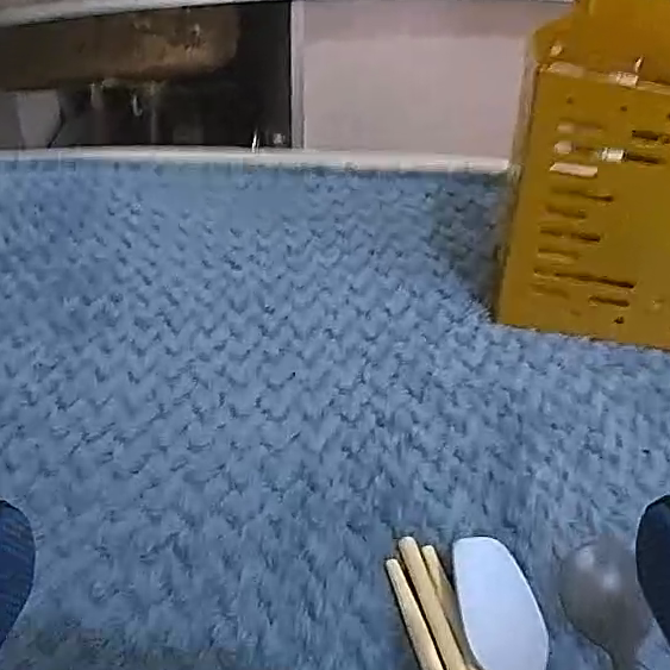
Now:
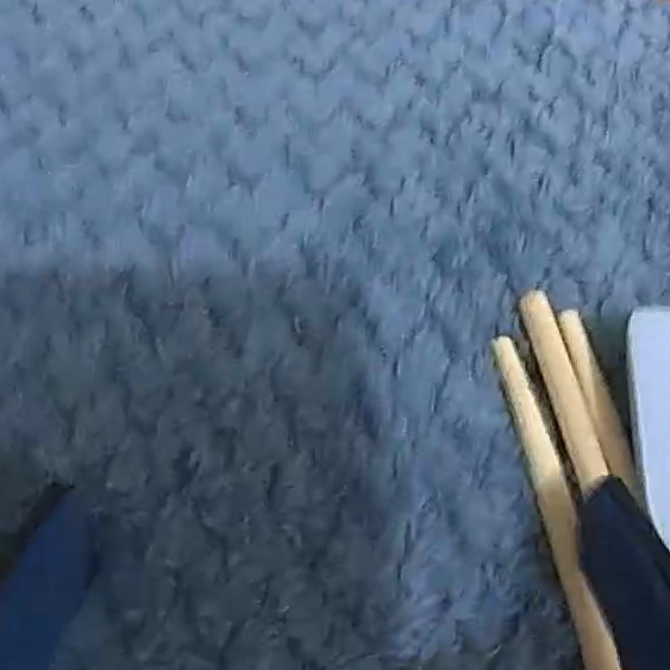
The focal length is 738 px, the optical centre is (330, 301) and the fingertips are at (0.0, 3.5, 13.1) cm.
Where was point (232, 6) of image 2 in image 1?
[226, 373]
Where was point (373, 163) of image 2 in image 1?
[312, 471]
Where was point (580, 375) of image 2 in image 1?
[434, 581]
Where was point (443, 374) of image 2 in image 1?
[353, 584]
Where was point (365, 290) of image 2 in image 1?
[307, 542]
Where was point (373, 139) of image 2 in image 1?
[312, 458]
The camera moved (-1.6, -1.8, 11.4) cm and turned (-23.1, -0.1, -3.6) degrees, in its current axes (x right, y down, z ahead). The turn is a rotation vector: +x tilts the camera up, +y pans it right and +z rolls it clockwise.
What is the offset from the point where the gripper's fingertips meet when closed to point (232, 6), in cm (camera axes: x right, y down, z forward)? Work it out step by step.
Same point in image 1: (226, 373)
Lens distortion: too large to triangulate
Depth ≈ 19.2 cm
Right of the camera ≈ -2.7 cm
Down from the camera ≈ -8.2 cm
From the fingertips = (right, down, depth) - fingertips = (-2.7, -8.2, 19.2) - (0.0, 3.5, 13.1) = (-2.7, -11.7, 6.1) cm
If I closed now, would that point be between the fingertips? no
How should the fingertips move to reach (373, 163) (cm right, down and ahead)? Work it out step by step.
Same point in image 1: (312, 471)
Lens distortion: small
With the camera's turn undone = (312, 471) rotated by (23.1, 0.1, 3.6) degrees = (312, 168)
Parallax in x = 312 - 373 = -61 px
Pixels from centre = 312 - 330 = -18 px
Depth = (focal length * move right - pixels from centre * move ahead) / parallax = (738 * (-1.6) - (-18) * 11.4) / (-61) = (-1180.8 - (-205.2)) / (-61) = -975.6 / (-61) = 16.0 cm
Right of the camera = (x - centre x) * depth / focal length = (373 - 330) * 16.0 / 738 = 0.9 cm
Down from the camera = (y - centre y) * depth / focal length = (163 - 301) * 16.0 / 738 = -3.0 cm
From the fingertips = (right, down, depth) - fingertips = (0.9, -3.0, 16.0) - (0.0, 3.5, 13.1) = (0.9, -6.5, 2.9) cm
If I closed now, would that point be between the fingertips? no
